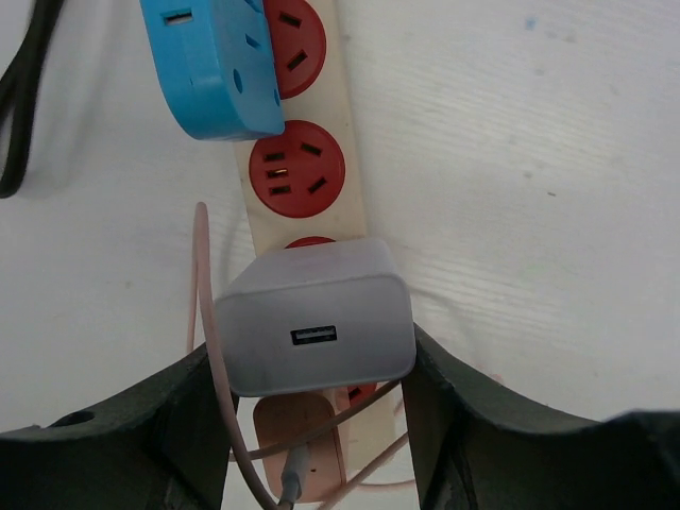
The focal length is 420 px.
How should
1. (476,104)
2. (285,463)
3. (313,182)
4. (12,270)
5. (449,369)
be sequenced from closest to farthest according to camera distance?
(449,369), (285,463), (313,182), (476,104), (12,270)

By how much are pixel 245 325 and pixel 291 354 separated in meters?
0.01

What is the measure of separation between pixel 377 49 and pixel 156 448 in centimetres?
16.8

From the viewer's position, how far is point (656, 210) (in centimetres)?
19.1

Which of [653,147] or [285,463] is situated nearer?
[285,463]

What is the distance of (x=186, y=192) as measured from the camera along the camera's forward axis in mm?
196

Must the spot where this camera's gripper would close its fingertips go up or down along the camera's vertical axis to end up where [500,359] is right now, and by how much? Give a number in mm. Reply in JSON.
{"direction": "down", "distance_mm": 28}

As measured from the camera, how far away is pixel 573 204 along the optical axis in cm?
19.1

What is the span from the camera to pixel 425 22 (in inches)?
6.80

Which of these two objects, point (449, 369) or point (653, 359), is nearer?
point (449, 369)

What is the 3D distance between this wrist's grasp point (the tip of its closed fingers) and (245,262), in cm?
7.4

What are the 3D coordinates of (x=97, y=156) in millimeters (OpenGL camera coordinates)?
(-118, 48, -193)

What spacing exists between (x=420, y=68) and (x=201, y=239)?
0.12 m

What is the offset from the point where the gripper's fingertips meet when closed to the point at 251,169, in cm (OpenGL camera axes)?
(-2.8, 5.8, -0.9)

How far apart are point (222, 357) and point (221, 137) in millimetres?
61

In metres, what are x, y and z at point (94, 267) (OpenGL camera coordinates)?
(-0.129, -0.004, -0.209)

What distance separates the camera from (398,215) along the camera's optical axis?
7.71 inches

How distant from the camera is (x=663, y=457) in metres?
0.03

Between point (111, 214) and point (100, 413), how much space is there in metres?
0.15

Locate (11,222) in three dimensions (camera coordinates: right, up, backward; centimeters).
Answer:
(-16.7, 1.8, -20.4)

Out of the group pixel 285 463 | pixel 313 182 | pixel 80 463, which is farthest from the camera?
pixel 313 182

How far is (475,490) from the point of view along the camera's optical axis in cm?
6.7

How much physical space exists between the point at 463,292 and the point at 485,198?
0.05 m

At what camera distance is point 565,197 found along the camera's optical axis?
0.19 meters

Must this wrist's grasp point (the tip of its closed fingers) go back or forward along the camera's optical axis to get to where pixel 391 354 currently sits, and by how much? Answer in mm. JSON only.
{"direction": "back", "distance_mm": 37}

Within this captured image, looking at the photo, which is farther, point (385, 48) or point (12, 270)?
point (12, 270)

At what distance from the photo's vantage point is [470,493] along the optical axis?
0.07 m
